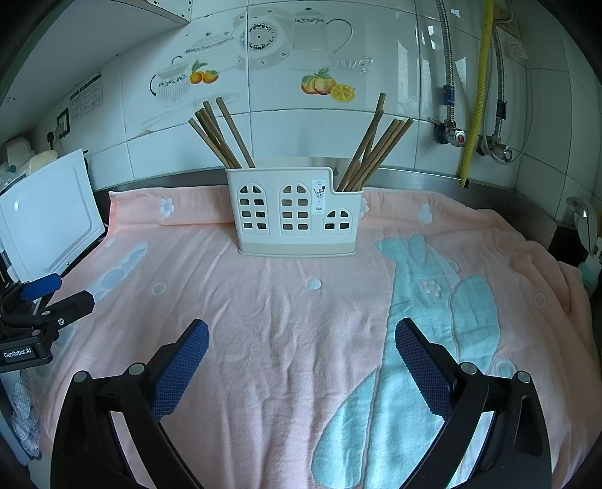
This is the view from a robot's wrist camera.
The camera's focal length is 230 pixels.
1. Depth of pixel [167, 164] minus depth of pixel [280, 216]?
Options: 5.2 cm | 10.9 cm | 2.5 cm
10.9 cm
2. Need to know if pixel [222, 246] is further from the camera than pixel [236, 380].
Options: No | Yes
Yes
3. Judging from the image, how far is pixel [222, 246] from pixel [171, 263]?
Options: 4.8 cm | 2.3 cm | 9.7 cm
9.7 cm
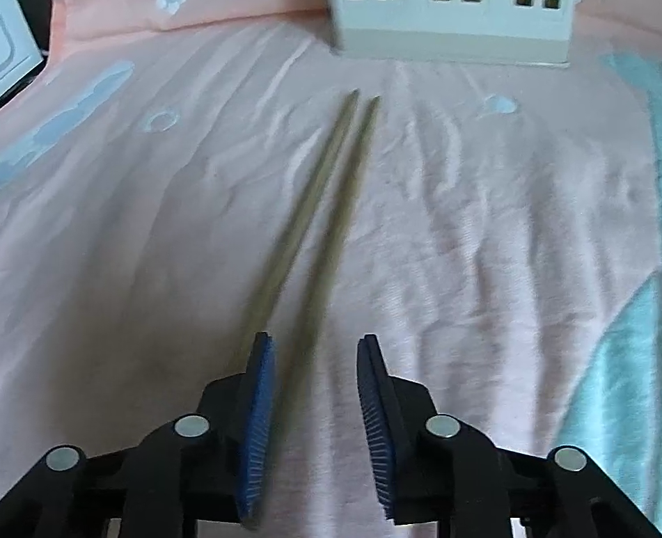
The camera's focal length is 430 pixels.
4. Depth of pixel [115, 322] minus depth of pixel [70, 451]?
Options: 5.3 cm | 41.0 cm | 20.8 cm | 10.5 cm
10.5 cm
5. Need to know if pixel [502, 473] is further from the camera than pixel [636, 72].
Options: Yes | No
No
6. Judging from the image, how far is pixel [237, 434] from pixel [147, 367]?
Options: 33.1 cm | 9.6 cm | 21.9 cm | 14.5 cm
9.6 cm
